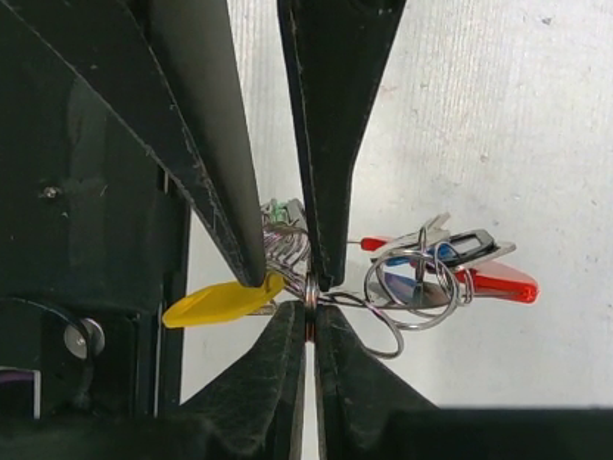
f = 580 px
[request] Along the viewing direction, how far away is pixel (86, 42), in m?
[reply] 0.083
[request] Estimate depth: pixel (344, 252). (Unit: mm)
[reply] 130
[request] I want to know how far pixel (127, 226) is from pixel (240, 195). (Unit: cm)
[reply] 31.3
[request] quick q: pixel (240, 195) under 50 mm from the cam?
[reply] no
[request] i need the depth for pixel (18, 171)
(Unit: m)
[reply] 0.415
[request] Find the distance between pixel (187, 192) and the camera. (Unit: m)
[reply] 0.112
